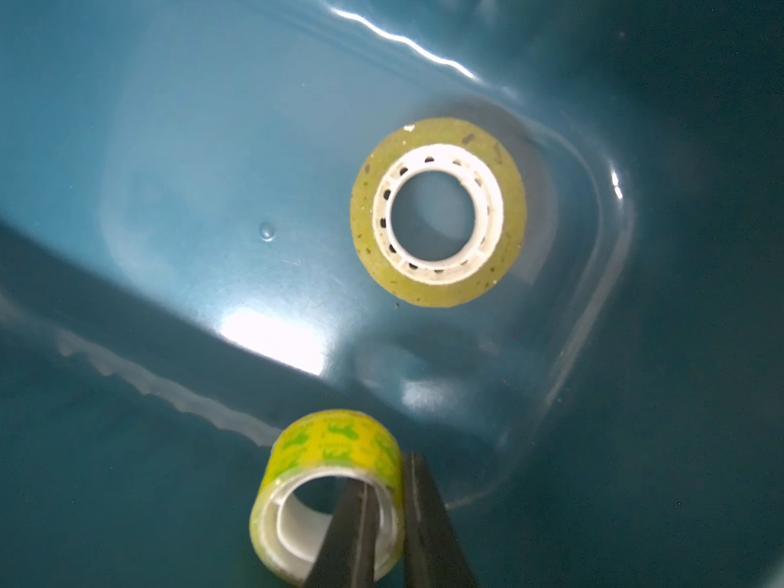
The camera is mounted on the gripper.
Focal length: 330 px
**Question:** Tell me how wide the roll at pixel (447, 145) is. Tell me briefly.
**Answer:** The real width of the roll at pixel (447, 145) is roughly 6.0 centimeters.

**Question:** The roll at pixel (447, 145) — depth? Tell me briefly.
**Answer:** The roll at pixel (447, 145) lies at roughly 11.0 centimeters from the camera.

